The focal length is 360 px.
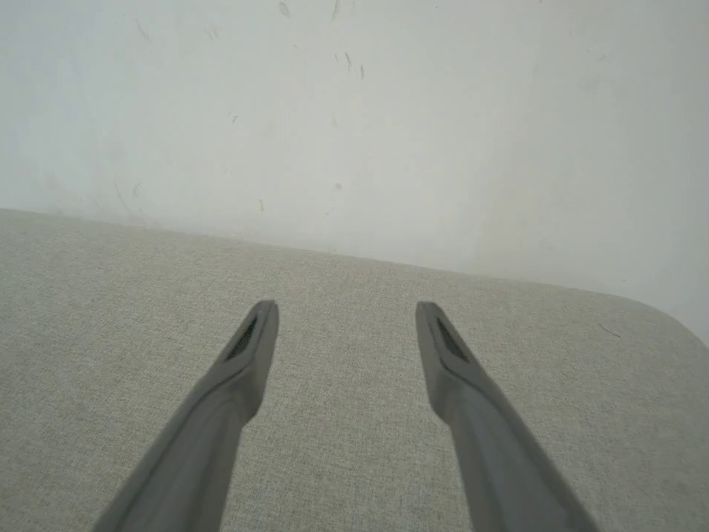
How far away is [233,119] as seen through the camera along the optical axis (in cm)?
51.2

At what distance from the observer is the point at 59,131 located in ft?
1.891

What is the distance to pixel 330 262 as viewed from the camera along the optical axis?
42.9 centimetres

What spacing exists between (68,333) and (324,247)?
1.228 feet

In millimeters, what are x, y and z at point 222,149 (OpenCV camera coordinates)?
(-198, -174, 540)

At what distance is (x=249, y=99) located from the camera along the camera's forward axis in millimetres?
492

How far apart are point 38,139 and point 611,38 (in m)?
0.838

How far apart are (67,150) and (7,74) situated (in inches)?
5.32

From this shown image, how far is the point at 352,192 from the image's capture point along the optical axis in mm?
539

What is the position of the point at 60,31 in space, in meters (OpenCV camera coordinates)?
(-0.415, -0.332, 0.486)

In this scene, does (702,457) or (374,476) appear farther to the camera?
(702,457)

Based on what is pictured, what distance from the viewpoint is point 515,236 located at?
0.530m

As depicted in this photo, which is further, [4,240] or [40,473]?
[4,240]

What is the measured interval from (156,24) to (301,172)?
0.265m

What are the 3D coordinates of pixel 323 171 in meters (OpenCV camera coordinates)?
(-0.045, -0.137, 0.530)

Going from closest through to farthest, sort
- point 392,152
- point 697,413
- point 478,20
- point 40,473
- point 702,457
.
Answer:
point 40,473
point 702,457
point 697,413
point 478,20
point 392,152

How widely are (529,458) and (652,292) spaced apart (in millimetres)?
628

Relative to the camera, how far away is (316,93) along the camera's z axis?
472 mm

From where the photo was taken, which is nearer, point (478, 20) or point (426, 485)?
point (426, 485)

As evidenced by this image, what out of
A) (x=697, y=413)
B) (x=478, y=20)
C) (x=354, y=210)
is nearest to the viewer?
(x=697, y=413)

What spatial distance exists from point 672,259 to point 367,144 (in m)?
0.456

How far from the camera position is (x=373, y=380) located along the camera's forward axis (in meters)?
0.270

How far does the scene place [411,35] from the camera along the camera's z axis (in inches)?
16.44
